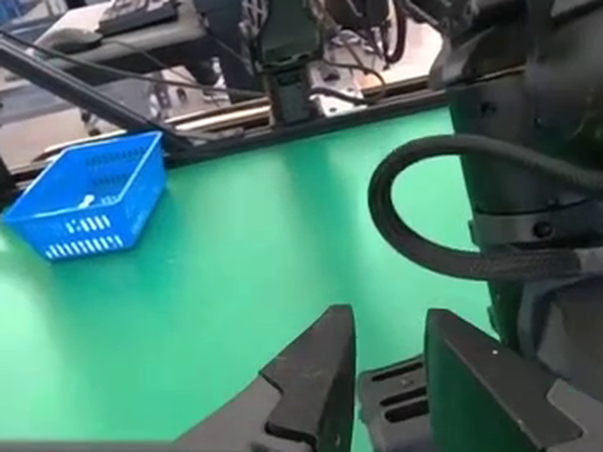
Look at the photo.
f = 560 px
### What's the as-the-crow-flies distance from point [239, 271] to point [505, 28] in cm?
A straight line from point [239, 271] to point [505, 28] would be 33.2 cm long.

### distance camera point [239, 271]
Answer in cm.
Along the camera's viewing axis, point [239, 271] is 46.3 cm out.

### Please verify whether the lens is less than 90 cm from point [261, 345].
Yes.

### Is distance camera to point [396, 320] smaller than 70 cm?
Yes.

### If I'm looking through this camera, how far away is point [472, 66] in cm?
The distance between the camera and point [472, 66] comes out to 17.4 cm.

